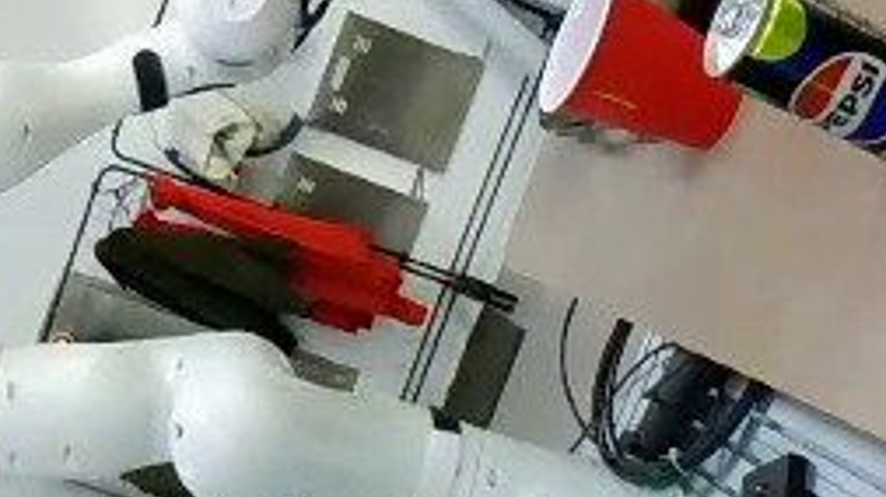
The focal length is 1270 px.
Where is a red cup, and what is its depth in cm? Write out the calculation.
Position in the image: (621, 68)
Opposite edges: (619, 126), (675, 14)
Span in the image = sqrt((675 - 619)**2 + (126 - 14)**2) = 125 px
Physical span ~ 8.1 cm
Depth = focal length * physical span / span in the image = 1270 * 8.1 / 125 = 82.3 cm
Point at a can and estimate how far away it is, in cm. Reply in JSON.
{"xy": [800, 50], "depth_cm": 47.8}
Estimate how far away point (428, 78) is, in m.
4.771
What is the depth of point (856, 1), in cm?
66.4
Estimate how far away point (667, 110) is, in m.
0.779
